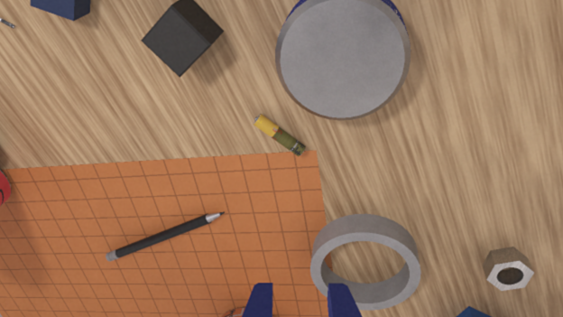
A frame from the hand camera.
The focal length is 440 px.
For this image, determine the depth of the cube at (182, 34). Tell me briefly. Roughly 0.283 m.
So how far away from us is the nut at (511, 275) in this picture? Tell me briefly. Maybe 0.383 m.
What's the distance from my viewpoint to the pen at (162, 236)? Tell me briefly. About 0.418 m.
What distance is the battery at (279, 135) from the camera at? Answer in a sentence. The battery at (279, 135) sits about 0.339 m away.
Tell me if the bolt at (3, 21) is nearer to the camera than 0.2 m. no
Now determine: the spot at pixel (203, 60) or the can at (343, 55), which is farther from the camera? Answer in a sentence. It would be the spot at pixel (203, 60).
